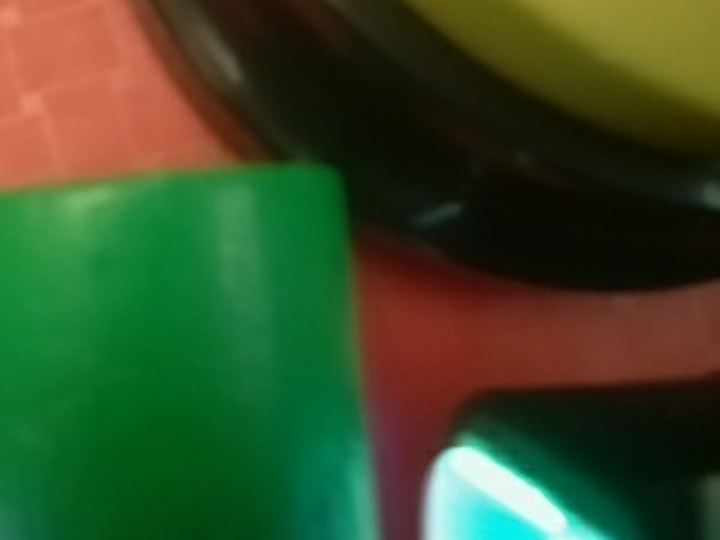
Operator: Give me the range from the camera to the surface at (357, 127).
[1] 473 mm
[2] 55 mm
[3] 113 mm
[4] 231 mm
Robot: 2
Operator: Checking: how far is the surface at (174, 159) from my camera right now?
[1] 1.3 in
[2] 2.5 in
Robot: 2
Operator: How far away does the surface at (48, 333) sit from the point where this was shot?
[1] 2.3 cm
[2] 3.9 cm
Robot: 2
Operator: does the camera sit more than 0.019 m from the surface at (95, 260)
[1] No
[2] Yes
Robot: 2
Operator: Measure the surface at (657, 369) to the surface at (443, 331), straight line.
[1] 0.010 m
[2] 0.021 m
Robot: 2
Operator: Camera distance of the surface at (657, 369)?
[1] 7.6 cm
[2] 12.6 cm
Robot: 1
